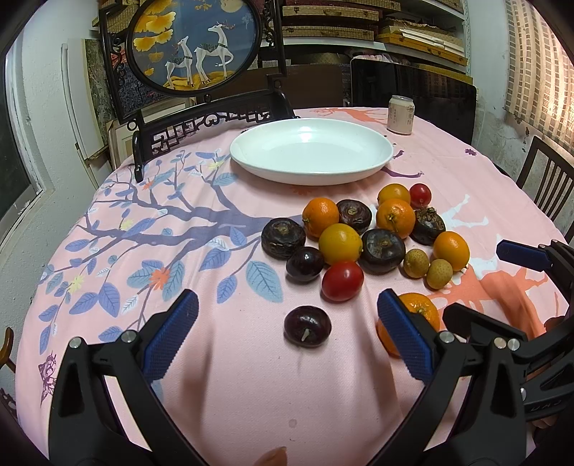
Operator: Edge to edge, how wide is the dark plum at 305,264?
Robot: 1.2 inches
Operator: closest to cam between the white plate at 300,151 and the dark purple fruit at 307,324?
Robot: the dark purple fruit
